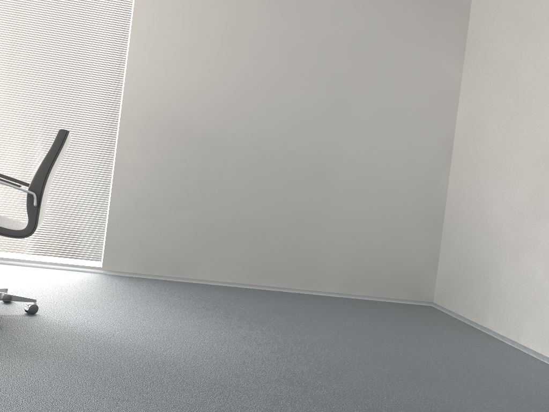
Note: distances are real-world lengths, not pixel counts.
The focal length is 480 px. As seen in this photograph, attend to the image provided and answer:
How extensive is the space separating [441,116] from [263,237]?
6.78ft

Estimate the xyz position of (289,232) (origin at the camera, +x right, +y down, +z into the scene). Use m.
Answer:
(0.14, 0.24, 4.38)

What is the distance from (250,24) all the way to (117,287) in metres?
2.55

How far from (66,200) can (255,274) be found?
5.86ft

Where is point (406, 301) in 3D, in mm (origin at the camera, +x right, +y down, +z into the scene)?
(1253, 911, 4527)

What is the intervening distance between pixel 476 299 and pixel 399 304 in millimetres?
741

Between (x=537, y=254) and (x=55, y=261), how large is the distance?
382 centimetres

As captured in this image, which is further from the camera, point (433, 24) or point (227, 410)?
point (433, 24)

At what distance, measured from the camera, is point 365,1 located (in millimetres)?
4426

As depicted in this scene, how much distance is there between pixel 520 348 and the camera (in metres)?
3.27

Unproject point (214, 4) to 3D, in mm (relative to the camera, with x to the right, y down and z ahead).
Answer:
(-537, -1791, 4230)

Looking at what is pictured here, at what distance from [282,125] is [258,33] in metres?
0.85

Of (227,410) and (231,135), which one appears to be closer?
(227,410)

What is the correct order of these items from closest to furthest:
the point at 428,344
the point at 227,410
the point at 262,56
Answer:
the point at 227,410 → the point at 428,344 → the point at 262,56

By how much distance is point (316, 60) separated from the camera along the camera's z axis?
4371mm

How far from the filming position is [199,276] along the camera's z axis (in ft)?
14.0

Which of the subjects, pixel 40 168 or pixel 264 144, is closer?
pixel 40 168

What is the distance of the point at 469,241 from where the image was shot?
4.11 m

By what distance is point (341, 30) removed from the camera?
173 inches

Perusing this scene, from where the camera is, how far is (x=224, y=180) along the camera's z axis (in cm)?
428

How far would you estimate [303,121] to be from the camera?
437 cm

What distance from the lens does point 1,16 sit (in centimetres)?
405

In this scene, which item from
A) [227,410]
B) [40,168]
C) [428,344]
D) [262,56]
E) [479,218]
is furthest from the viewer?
[262,56]
